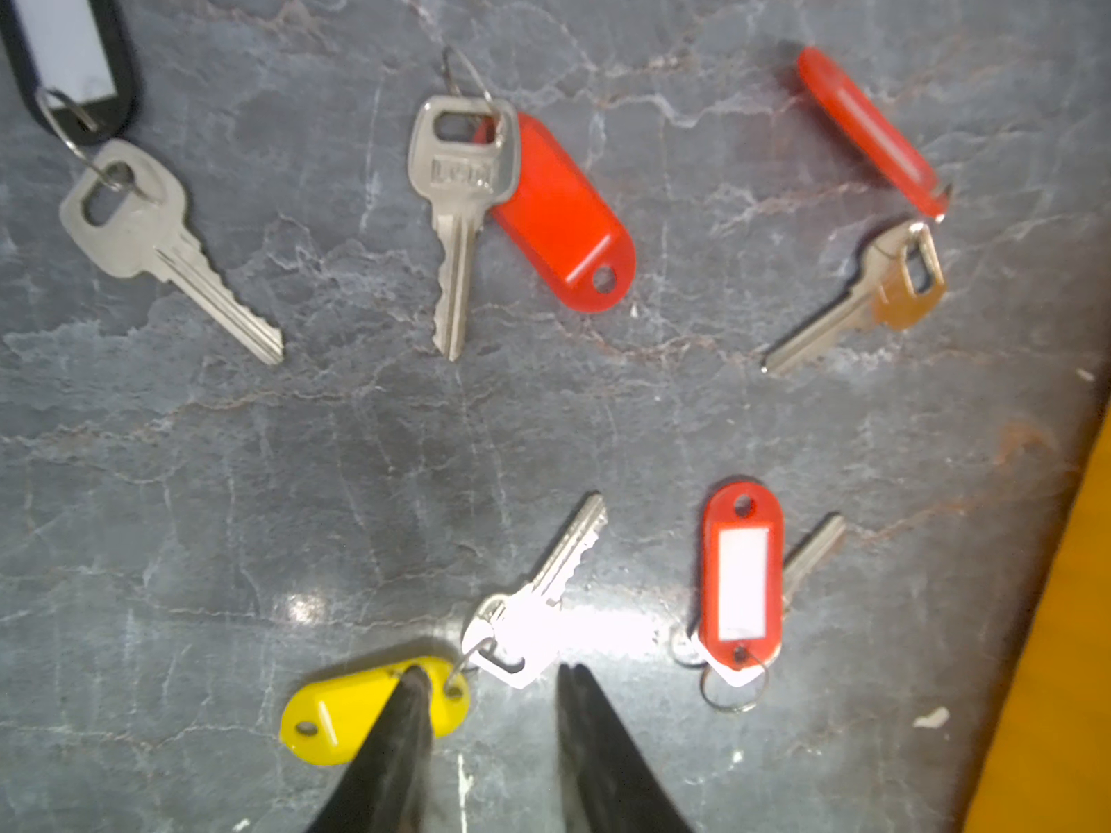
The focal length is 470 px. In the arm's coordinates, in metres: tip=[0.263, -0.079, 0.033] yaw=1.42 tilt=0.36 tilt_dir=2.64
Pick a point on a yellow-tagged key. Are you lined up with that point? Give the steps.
Yellow-tagged key: pixel (332, 709)
Spot straight below the gripper: (479, 610)
Gap right in the picture ≈ -0.037 m
Gap up in the picture ≈ -0.020 m
Picture right, in the arm's axes = (cos(yaw), sin(yaw)) = (cos(1.42), sin(1.42)) = (0.150, 0.989)
Picture up, in the arm's axes = (-sin(yaw), cos(yaw)) = (-0.989, 0.150)
Move = gap right · picture right + gap up · picture up = -0.037 · (0.150, 0.989) + (-0.020) · (-0.989, 0.150) = (0.014, -0.040) m
New position = tip + move = (0.263, -0.079) + (0.014, -0.040) = (0.277, -0.119) m
Distance to move = √(0.014² + (-0.040)²) = 0.042 m
Lined up (within 0.02 m)? 0.042 ≥ 0.02, so no
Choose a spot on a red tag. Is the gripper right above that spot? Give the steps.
Red tag: pixel (740, 634)
Spot straight below the gripper: (479, 610)
Gap right in the picture ≈ 0.072 m
Gap up in the picture ≈ -0.009 m
Picture right, in the arm's axes = (cos(yaw), sin(yaw)) = (cos(1.42), sin(1.42)) = (0.150, 0.989)
Picture up, in the arm's axes = (-sin(yaw), cos(yaw)) = (-0.989, 0.150)
Move = gap right · picture right + gap up · picture up = 0.072 · (0.150, 0.989) + (-0.009) · (-0.989, 0.150) = (0.020, 0.070) m
New position = tip + move = (0.263, -0.079) + (0.020, 0.070) = (0.283, -0.009) m
Distance to move = √(0.020² + 0.070²) = 0.073 m
Lined up (within 0.02 m)? 0.073 ≥ 0.02, so no
